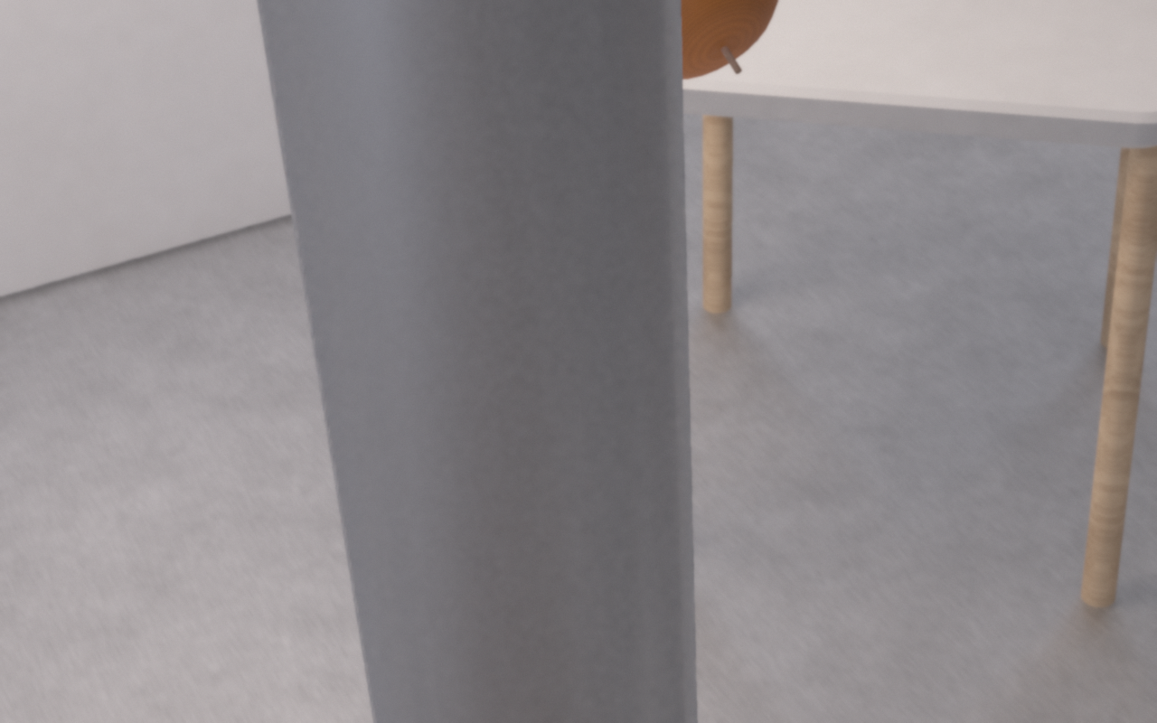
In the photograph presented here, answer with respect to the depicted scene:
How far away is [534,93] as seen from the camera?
396mm

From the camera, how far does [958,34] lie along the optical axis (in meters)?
1.93

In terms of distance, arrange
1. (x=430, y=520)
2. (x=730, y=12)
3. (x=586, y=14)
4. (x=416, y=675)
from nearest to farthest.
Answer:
(x=586, y=14) → (x=430, y=520) → (x=416, y=675) → (x=730, y=12)

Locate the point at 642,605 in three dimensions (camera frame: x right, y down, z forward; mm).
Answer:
(12, 47, 491)

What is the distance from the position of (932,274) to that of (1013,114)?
673mm

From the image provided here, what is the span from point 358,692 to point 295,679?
0.06 metres

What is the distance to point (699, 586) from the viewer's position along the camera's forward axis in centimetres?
212.0

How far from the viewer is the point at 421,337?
0.43 m

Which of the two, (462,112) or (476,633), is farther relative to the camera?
(476,633)

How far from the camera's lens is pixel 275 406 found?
2.35 m

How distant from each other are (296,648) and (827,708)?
43.2 centimetres

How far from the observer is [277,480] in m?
2.26

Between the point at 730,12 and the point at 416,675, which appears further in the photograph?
the point at 730,12

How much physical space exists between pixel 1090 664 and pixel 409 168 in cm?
170.2

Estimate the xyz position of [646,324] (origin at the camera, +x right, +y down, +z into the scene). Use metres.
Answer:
(0.012, -0.006, 0.445)

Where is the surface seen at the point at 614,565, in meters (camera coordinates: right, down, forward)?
(0.007, 0.038, 0.476)

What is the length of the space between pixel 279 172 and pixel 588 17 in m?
2.23

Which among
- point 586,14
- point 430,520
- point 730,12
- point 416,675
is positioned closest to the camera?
point 586,14

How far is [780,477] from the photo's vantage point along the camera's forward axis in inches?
88.25

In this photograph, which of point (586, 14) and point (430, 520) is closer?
point (586, 14)

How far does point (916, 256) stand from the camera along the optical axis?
2.54 meters

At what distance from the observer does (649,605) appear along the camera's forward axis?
49.3 centimetres

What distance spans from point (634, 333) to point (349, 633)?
1.67 metres
